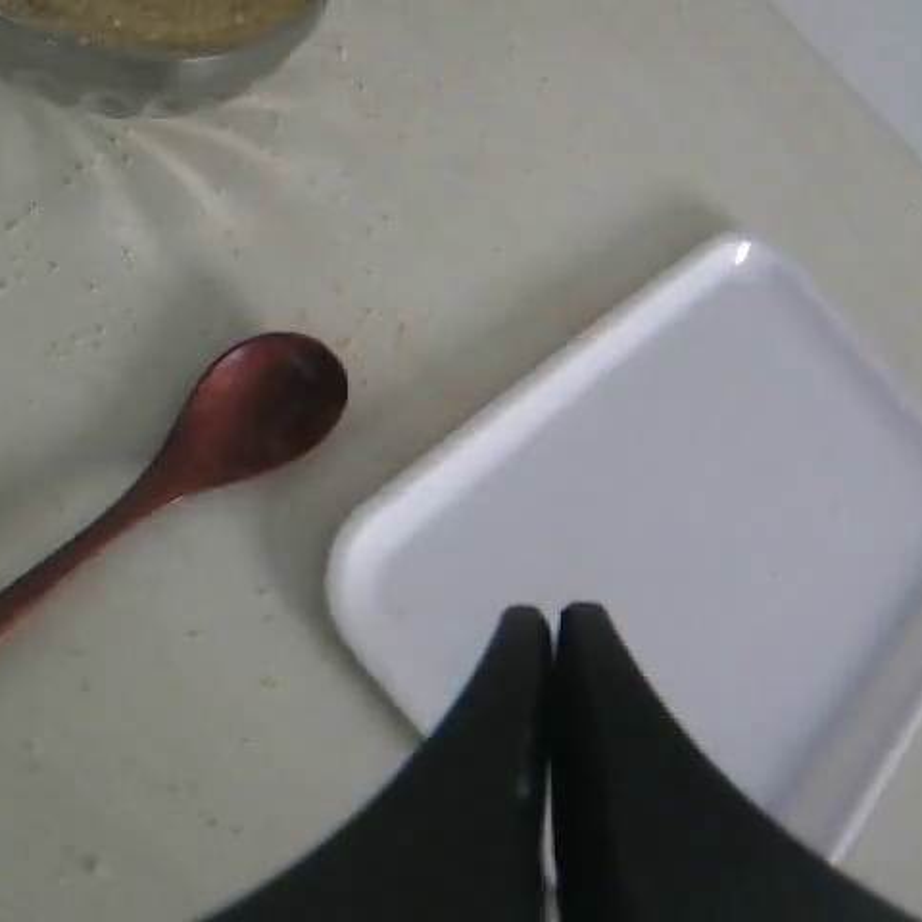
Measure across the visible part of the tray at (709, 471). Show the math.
Real span ≈ 19.9 cm
Edges: (515, 390), (869, 805)
Span in pixels = √((869 − 515)² + (805 − 390)²) = 545 px
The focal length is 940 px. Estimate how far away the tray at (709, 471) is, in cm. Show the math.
Distance from the camera = focal length × real span ÷ span in pixels = 940 × 19.9 ÷ 545 = 34.3 cm
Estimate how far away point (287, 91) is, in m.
0.358
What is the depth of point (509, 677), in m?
0.095
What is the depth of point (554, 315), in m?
0.376
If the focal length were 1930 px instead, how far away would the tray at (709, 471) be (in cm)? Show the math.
Distance from the camera = focal length × real span ÷ span in pixels = 1930 × 19.9 ÷ 545 = 70.5 cm
